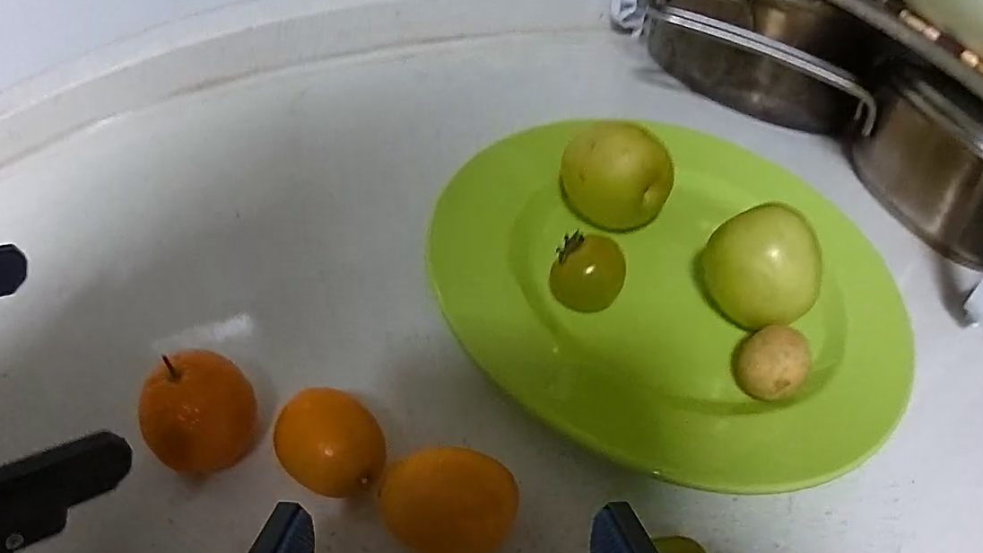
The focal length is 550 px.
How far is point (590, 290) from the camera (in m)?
0.194
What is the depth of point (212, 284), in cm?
22.9
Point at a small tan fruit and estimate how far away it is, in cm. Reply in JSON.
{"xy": [769, 365], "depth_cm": 16.5}
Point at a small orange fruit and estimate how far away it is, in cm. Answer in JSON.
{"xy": [197, 402], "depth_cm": 15.2}
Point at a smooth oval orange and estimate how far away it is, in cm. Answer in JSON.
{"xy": [451, 504], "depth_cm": 13.8}
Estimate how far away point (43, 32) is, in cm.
28.9
